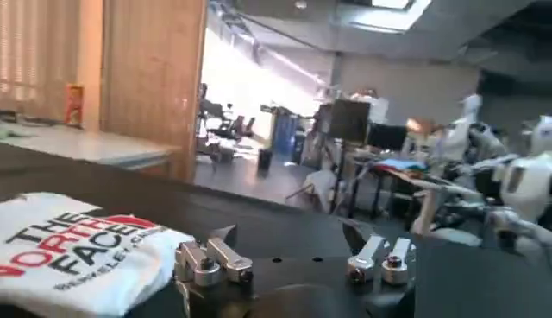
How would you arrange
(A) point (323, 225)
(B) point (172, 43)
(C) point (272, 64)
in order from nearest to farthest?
1. (A) point (323, 225)
2. (B) point (172, 43)
3. (C) point (272, 64)

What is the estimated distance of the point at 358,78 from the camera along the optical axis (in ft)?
14.37

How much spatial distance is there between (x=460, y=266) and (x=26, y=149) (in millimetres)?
1121

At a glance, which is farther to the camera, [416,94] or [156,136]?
[416,94]

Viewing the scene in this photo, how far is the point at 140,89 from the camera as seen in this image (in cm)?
163.4

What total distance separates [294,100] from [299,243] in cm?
401.4

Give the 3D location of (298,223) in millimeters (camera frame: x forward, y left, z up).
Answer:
(548, -41, -117)

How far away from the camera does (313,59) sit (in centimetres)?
427.3

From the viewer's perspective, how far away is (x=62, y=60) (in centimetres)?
174.3

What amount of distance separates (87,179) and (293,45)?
13.501 feet

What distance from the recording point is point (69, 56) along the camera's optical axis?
5.681 ft

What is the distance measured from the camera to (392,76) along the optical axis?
14.251 ft

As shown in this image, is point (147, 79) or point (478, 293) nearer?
point (478, 293)

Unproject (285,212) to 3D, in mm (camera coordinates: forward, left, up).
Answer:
(595, -15, -103)

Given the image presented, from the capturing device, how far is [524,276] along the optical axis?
450 mm

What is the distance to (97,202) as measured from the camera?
51.9 centimetres

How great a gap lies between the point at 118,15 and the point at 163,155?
1.00m
